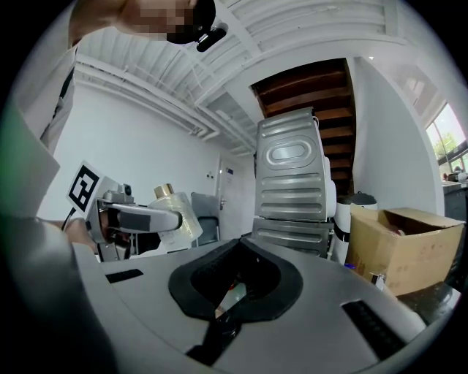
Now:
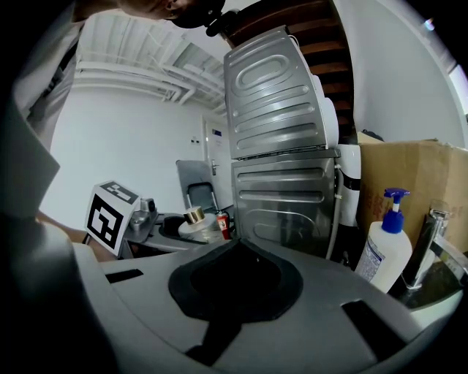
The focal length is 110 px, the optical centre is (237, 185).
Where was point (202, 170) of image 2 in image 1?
[211, 204]
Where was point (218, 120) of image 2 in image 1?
[232, 159]
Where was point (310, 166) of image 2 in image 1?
[312, 232]
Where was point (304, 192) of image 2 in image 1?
[306, 249]
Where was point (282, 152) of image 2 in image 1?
[294, 220]
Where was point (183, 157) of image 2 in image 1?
[198, 190]
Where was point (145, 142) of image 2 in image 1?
[167, 168]
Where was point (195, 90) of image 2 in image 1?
[219, 132]
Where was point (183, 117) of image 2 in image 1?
[203, 152]
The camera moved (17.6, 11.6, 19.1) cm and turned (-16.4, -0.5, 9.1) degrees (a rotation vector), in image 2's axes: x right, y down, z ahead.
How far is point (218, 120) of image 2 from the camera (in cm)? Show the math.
Same point in image 1: (232, 159)
Lens distortion: too large to triangulate
Estimated depth ~ 235.9 cm
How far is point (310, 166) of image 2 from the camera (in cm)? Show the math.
Same point in image 1: (312, 232)
Lens distortion: too large to triangulate
Estimated depth ~ 38.0 cm
